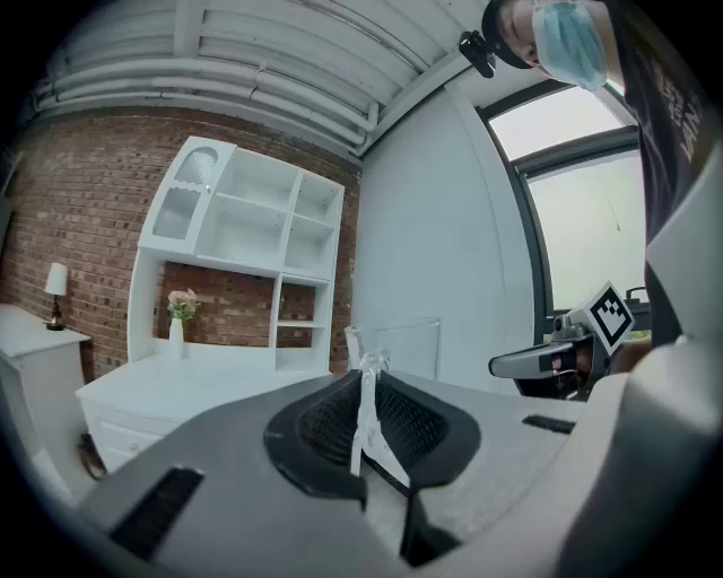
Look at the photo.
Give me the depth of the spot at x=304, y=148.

That's 124.8 cm.

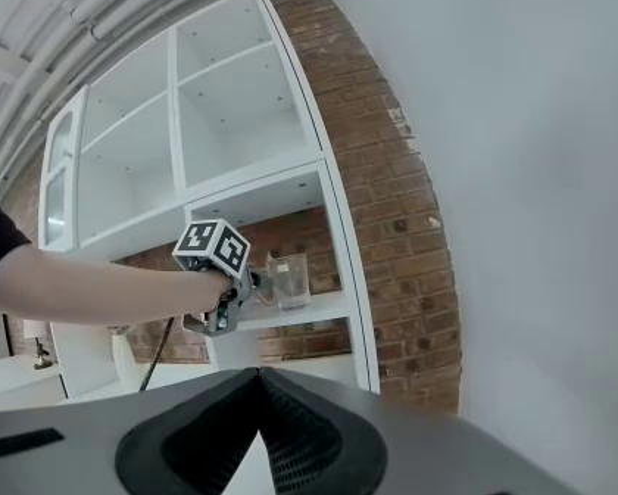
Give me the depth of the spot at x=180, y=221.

That's 49.6 cm.

